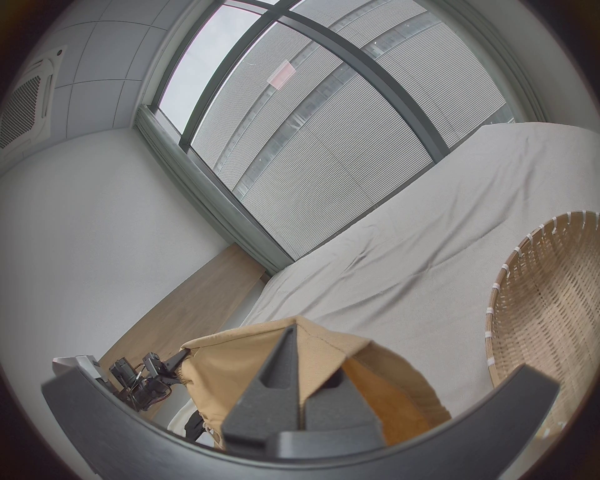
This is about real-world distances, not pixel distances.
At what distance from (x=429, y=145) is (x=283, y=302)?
123.8 centimetres

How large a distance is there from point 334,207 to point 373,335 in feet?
3.133

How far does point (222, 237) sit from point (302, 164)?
0.977 metres

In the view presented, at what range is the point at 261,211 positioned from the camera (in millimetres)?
1369

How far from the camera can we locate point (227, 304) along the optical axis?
104.5 cm

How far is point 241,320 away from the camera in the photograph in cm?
109.7

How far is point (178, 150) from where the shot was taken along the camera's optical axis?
1147mm

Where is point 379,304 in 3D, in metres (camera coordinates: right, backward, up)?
(0.196, -0.356, -0.157)

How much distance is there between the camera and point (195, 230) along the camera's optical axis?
4.188ft

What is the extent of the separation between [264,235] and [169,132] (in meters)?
1.518

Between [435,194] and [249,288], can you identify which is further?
[249,288]

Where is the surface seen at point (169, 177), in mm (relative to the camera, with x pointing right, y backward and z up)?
(-1323, -1302, 632)

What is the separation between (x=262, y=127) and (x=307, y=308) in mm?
1237

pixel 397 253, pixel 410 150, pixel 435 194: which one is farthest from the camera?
pixel 410 150

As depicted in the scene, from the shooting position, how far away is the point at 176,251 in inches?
41.52

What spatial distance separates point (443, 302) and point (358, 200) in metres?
0.934

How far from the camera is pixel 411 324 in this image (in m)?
0.252

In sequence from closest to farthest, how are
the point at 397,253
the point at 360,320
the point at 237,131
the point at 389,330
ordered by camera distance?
the point at 389,330
the point at 360,320
the point at 397,253
the point at 237,131

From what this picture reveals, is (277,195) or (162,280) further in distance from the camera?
(277,195)

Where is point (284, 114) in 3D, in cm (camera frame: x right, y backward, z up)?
(-10.9, -96.2, 88.1)

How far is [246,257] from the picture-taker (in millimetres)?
1413

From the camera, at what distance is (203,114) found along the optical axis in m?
1.124

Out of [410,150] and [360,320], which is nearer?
[360,320]
